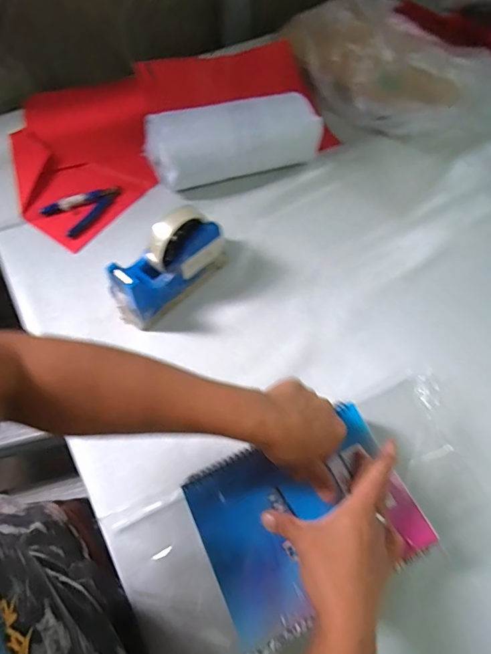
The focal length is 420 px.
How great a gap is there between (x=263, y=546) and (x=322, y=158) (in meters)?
0.58

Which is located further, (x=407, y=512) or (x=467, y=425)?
(x=467, y=425)

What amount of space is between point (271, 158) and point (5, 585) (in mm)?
614

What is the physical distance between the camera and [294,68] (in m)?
0.75

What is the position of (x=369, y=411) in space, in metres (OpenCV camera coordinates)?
(0.147, 0.100, 0.497)

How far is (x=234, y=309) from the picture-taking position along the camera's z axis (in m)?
0.57

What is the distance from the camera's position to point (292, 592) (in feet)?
1.21

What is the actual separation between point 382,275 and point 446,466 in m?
0.27

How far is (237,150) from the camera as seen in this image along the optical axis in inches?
24.51

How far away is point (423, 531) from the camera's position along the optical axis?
15.38 inches

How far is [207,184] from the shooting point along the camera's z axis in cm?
64.6

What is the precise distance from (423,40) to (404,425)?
0.72 metres

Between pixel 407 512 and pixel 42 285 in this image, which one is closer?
pixel 407 512

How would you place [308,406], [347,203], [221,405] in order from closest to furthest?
[221,405]
[308,406]
[347,203]

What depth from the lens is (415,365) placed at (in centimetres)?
53.5

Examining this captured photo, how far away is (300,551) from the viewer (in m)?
0.34

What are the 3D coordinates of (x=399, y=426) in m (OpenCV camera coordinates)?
(0.180, 0.116, 0.491)

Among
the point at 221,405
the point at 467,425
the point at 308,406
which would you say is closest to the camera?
the point at 221,405

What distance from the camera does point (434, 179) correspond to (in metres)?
0.70

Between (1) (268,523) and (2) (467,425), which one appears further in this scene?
(2) (467,425)

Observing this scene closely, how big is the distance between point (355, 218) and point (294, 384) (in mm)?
361

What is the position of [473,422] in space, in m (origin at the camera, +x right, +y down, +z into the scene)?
(0.274, 0.114, 0.503)

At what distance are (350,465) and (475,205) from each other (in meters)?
0.50
